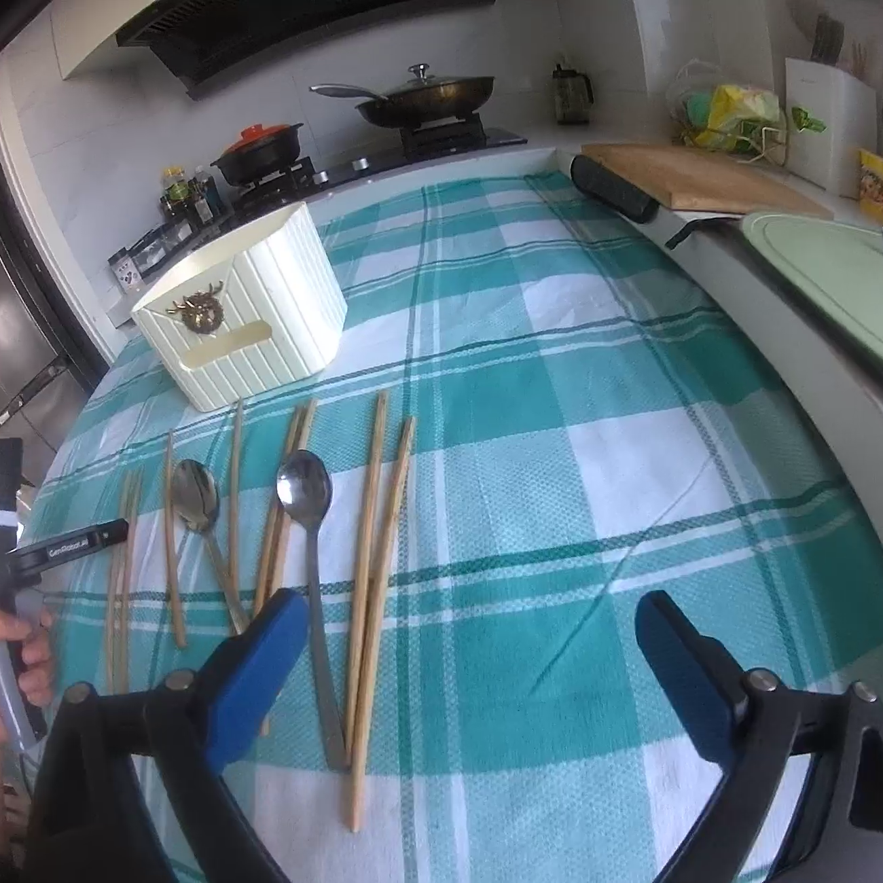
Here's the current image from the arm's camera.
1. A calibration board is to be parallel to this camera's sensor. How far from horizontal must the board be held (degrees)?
Around 44 degrees.
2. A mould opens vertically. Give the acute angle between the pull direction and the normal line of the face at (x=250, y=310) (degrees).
Around 89 degrees.
